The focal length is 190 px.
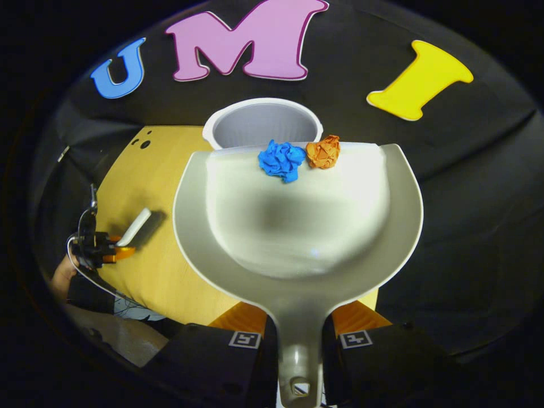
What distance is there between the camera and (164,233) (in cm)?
45.4

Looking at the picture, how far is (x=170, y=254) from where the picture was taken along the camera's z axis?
1.407ft

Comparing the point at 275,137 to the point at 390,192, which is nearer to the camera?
the point at 390,192

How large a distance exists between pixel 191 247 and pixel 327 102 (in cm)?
45.3

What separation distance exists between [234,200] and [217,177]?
3.6cm

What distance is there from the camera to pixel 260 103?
1.227ft

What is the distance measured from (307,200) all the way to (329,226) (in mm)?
35

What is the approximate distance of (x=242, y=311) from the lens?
9.9 centimetres

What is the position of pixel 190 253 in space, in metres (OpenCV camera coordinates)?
(-0.064, 0.042, 0.127)

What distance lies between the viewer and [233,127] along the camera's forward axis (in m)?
0.396

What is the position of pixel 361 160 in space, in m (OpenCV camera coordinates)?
(0.089, -0.051, 0.162)

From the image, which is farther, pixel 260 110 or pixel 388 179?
pixel 260 110

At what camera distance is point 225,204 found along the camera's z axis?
0.180 m

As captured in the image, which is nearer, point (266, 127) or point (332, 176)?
point (332, 176)

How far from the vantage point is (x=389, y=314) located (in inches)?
22.75

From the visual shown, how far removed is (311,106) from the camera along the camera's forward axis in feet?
1.324

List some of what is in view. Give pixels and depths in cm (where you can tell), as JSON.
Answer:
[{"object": "crumpled orange paper ball", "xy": [324, 151]}, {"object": "crumpled blue paper ball", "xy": [281, 160]}, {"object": "white plastic dustpan", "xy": [297, 226], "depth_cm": 16.4}]

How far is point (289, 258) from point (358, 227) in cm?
7.1
